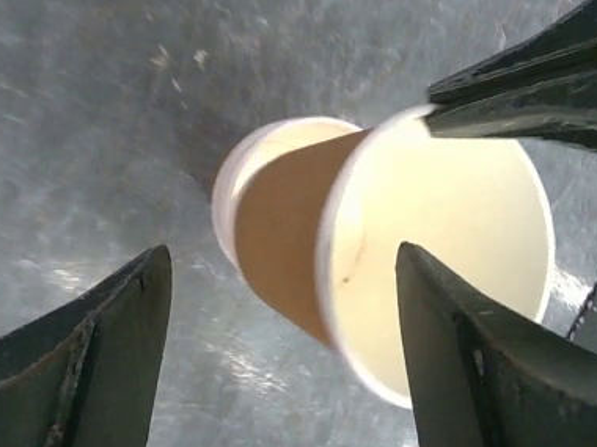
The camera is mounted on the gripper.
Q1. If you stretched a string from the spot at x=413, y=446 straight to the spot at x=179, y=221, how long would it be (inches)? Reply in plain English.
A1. Straight-line distance, the spot at x=413, y=446 to the spot at x=179, y=221: 9.5 in.

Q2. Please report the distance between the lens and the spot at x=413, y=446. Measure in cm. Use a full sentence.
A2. The spot at x=413, y=446 is at a depth of 46.5 cm.

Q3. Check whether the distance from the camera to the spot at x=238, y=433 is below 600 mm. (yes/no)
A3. Yes.

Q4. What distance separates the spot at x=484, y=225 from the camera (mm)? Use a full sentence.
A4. From where the picture was taken, the spot at x=484, y=225 is about 213 mm away.

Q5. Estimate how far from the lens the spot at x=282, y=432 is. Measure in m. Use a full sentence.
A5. The camera sees the spot at x=282, y=432 at a depth of 0.431 m.

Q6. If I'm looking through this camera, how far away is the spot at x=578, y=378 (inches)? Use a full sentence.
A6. From the viewpoint of this photo, the spot at x=578, y=378 is 3.0 in away.

